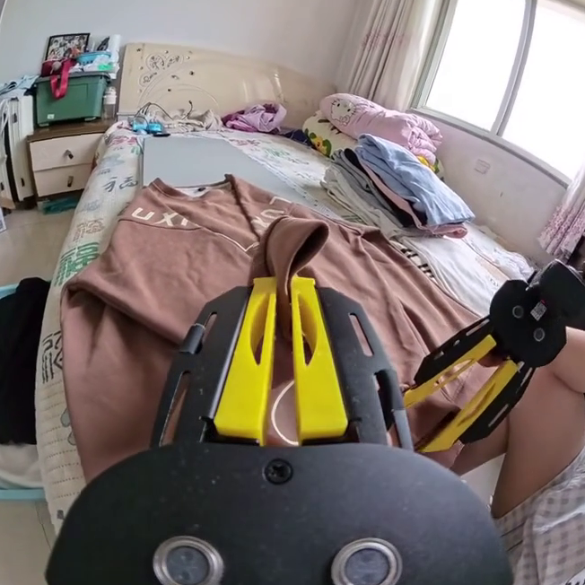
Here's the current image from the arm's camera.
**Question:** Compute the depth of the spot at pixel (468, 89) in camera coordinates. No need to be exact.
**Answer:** 147 cm

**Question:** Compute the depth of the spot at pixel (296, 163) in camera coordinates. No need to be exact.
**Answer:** 129 cm

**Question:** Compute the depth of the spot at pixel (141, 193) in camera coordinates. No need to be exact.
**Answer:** 57 cm

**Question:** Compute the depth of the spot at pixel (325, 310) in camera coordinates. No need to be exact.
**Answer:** 10 cm

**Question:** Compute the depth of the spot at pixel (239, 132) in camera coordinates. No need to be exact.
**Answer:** 174 cm

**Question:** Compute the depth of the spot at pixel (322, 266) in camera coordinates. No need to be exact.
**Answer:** 49 cm

